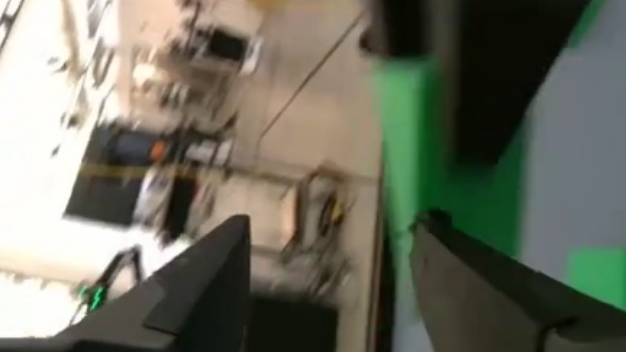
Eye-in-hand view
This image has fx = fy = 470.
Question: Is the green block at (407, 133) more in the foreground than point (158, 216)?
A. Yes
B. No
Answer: A

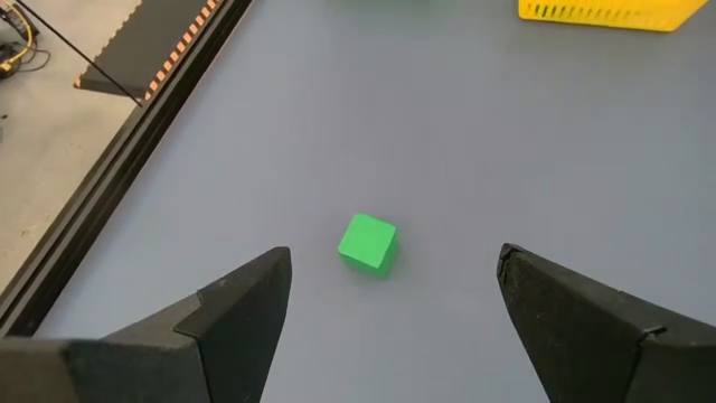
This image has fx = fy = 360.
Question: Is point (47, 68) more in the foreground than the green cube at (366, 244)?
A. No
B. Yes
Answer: A

